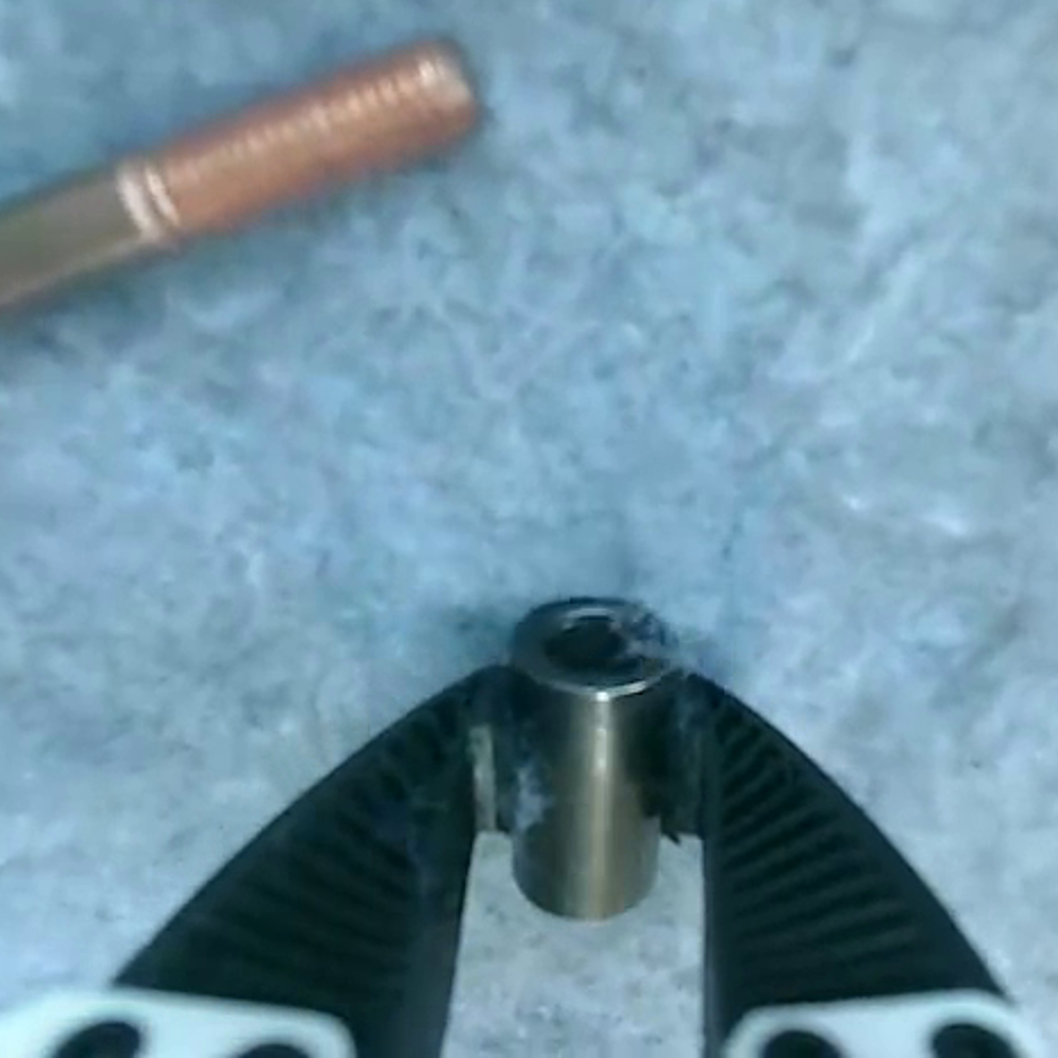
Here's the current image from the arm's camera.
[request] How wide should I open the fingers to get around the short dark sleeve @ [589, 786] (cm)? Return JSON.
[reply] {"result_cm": 2.2}
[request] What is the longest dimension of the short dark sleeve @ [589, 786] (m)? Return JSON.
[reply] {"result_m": 0.036}
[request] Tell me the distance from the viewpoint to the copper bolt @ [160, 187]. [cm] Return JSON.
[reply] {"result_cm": 8.6}
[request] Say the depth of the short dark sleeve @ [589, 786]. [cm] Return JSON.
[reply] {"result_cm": 10.5}
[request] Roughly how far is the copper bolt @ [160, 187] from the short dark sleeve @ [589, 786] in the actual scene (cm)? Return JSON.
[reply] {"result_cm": 6.9}
